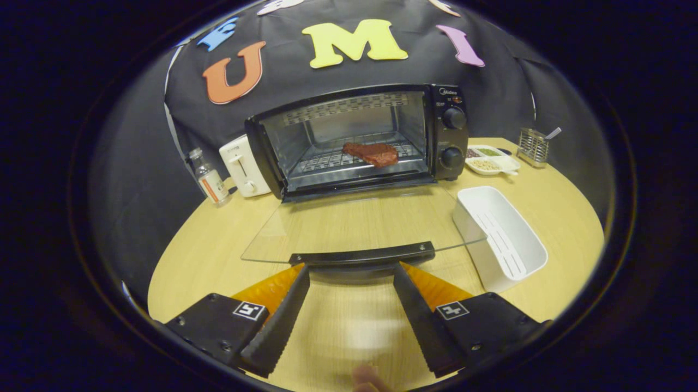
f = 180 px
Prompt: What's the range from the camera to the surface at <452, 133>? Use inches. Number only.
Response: 8.3

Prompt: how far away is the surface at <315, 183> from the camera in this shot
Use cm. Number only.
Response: 29.1

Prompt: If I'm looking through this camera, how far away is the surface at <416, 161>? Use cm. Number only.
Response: 27.7

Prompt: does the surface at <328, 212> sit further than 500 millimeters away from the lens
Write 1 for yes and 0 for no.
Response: 0

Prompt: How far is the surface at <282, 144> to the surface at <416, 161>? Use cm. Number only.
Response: 23.5

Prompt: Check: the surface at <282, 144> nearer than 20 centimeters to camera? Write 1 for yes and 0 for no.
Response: 0

